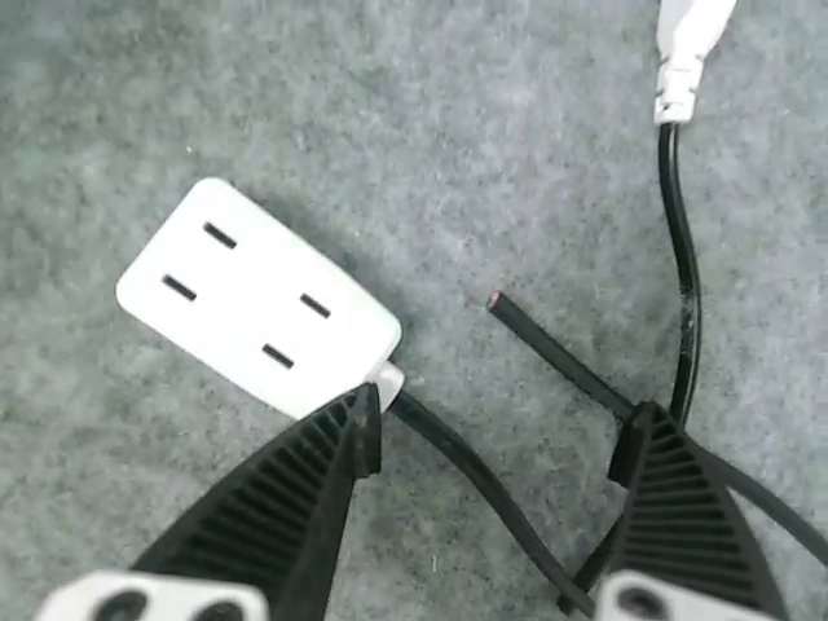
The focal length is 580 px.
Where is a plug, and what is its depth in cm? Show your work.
Location: (225, 281)
Edge pixels: (157, 231), (388, 405)
Size in pixels = √((388 − 157)² + (405 − 231)²) = 289 px
Real size ≈ 5.8 cm
Depth = focal length × real size ÷ size in pixels = 580 × 5.8 ÷ 289 = 11.6 cm
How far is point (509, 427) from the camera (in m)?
0.143
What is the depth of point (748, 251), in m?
0.157
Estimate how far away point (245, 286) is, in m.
0.110
